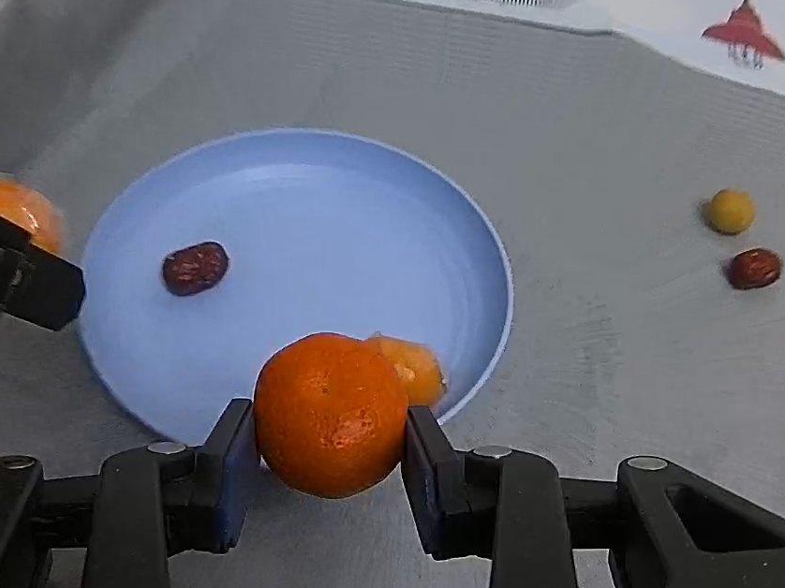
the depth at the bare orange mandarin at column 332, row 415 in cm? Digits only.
12.9

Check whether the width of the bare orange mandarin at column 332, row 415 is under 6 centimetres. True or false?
true

